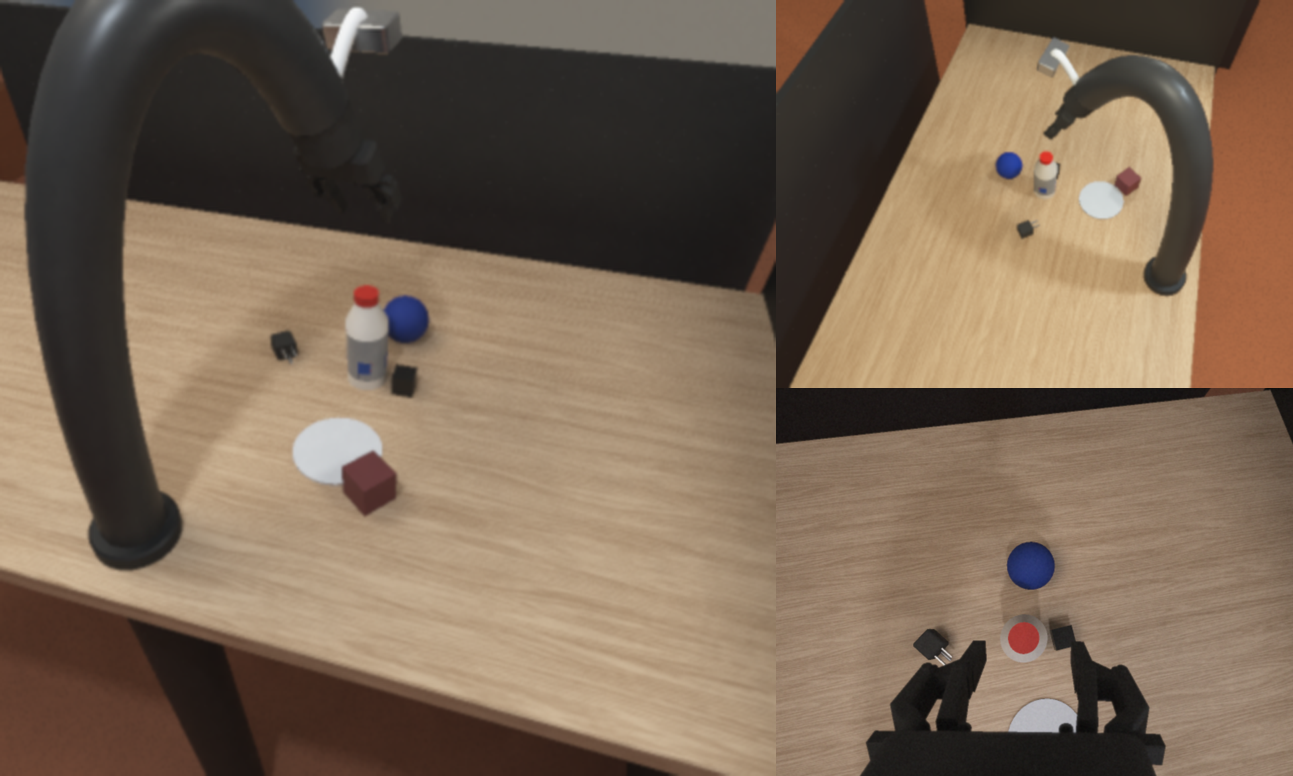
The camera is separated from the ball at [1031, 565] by 34.6 centimeters.
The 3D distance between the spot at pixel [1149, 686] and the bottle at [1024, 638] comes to 23.5 centimeters.
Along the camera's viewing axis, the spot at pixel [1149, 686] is 38.3 centimeters out.
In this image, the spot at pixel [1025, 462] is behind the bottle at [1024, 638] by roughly 18.9 centimeters.
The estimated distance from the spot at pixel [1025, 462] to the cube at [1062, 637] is 28.9 centimeters.
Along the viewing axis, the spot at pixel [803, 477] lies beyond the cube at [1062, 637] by 6.6 centimeters.
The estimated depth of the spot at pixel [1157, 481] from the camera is 45.1 centimeters.
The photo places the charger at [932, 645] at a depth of 36.0 centimeters.
